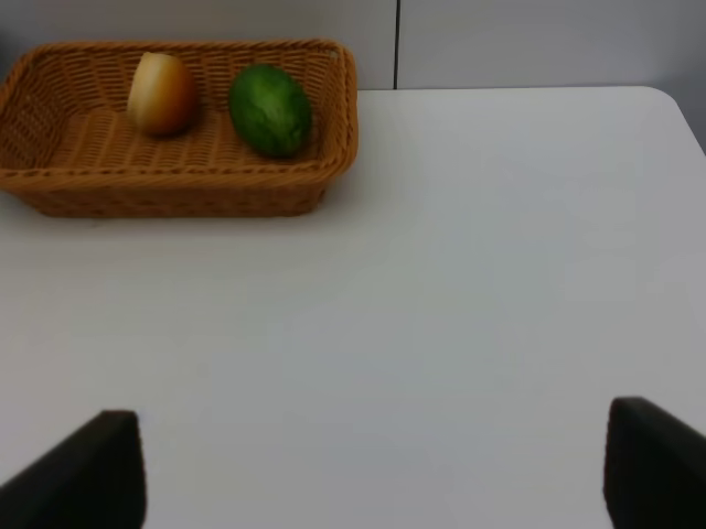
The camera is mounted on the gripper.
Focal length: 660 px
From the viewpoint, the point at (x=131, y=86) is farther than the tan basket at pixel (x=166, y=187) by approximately 8.4 centimeters.
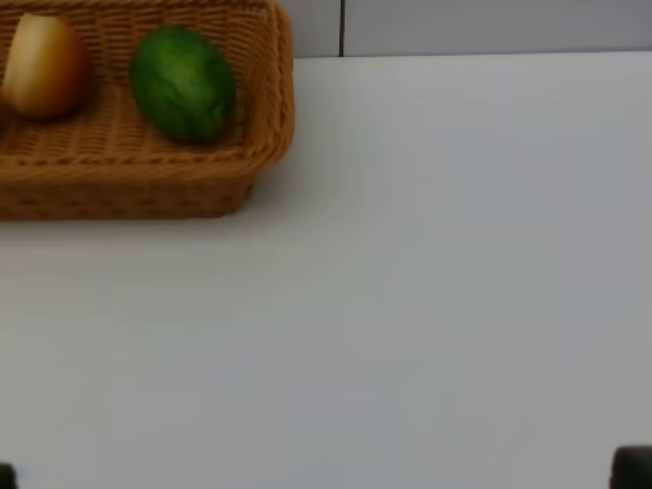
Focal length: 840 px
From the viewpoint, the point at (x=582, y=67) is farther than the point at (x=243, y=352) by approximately 22.0 centimeters.
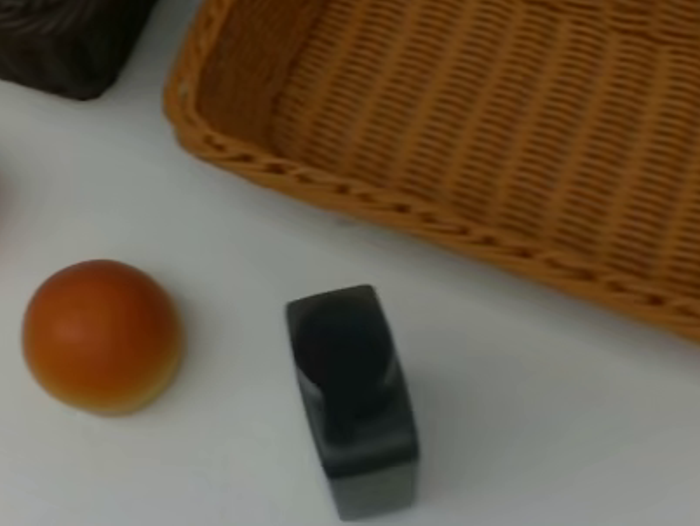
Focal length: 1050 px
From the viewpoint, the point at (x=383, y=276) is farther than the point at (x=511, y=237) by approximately 7.0 centimeters.
